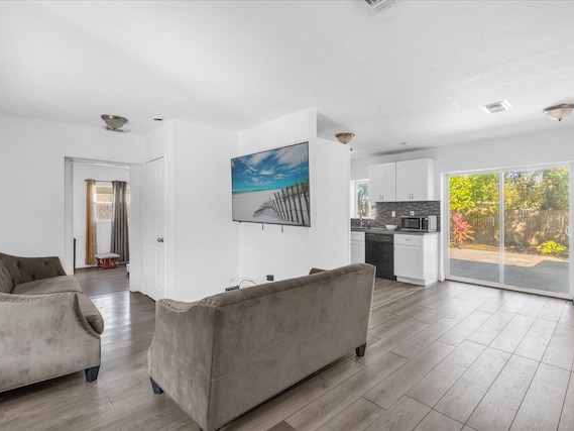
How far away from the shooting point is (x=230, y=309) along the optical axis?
5.44ft

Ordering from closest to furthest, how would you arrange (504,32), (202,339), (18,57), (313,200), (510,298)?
(202,339) < (504,32) < (18,57) < (313,200) < (510,298)

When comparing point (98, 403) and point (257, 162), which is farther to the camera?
point (257, 162)

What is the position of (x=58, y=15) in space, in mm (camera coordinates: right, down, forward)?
(-1392, -1216, 1864)

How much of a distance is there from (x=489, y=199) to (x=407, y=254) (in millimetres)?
1712

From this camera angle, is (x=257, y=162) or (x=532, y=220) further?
(x=532, y=220)

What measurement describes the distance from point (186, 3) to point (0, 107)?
324cm

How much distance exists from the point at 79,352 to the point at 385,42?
3.22 metres

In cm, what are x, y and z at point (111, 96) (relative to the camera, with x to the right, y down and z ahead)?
(-182, -124, 317)

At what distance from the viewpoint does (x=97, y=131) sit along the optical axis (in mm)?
4409

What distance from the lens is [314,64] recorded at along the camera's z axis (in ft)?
8.02

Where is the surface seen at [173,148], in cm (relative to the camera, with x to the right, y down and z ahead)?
(-151, -88, 402)

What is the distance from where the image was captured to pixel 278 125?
391 centimetres

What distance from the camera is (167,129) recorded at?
13.6ft

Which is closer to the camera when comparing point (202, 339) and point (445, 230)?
point (202, 339)

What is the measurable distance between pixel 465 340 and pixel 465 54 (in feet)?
8.84

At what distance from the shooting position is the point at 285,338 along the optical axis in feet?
6.63

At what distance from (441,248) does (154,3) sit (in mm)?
5715

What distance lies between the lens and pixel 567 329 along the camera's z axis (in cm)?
335

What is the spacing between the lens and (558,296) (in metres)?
4.51

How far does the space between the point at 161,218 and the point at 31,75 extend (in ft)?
6.99

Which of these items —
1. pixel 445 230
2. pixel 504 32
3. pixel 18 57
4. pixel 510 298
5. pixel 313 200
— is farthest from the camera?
pixel 445 230

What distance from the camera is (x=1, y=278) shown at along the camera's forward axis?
3.16m
